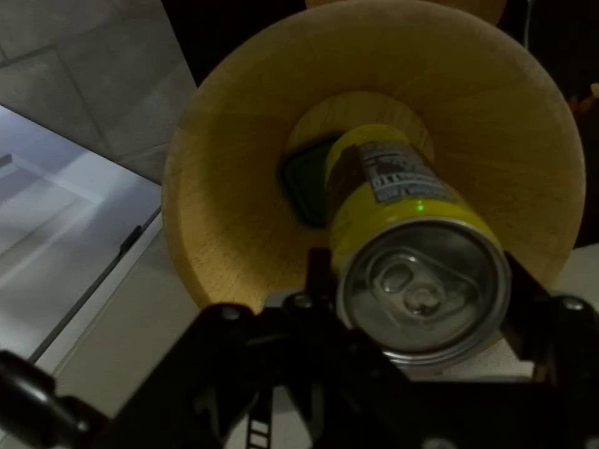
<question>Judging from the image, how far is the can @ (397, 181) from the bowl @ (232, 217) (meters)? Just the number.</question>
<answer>0.260</answer>
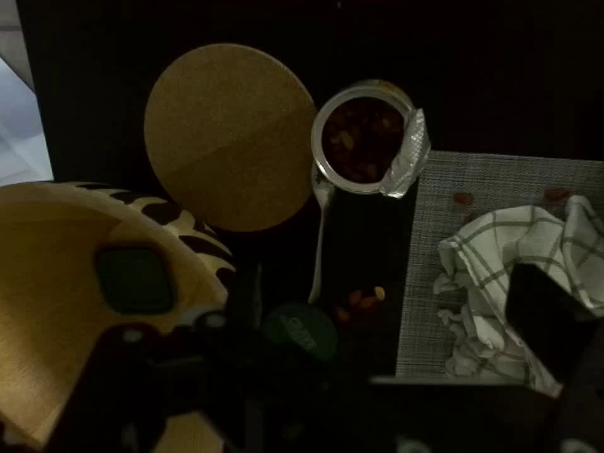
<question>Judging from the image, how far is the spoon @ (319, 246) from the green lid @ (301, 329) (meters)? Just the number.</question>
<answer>0.110</answer>
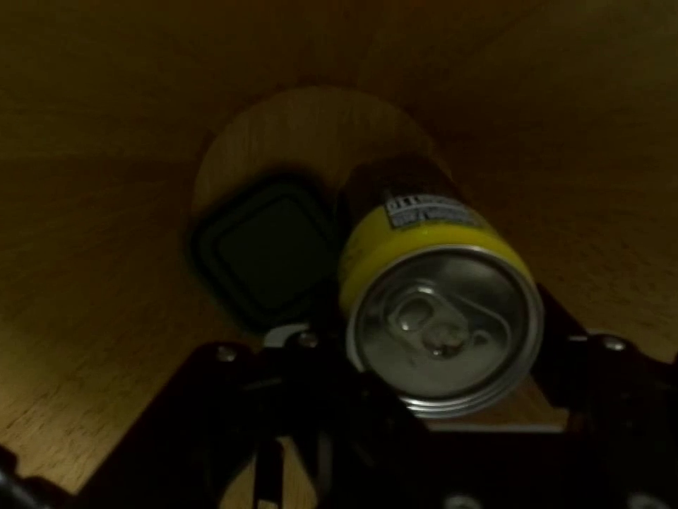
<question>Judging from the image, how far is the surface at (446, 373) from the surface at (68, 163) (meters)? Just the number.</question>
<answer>0.170</answer>
